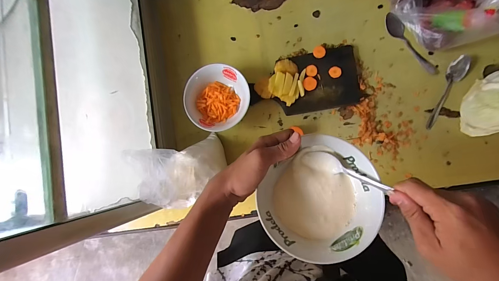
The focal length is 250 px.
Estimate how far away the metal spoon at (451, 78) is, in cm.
54.7
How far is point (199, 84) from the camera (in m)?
0.57
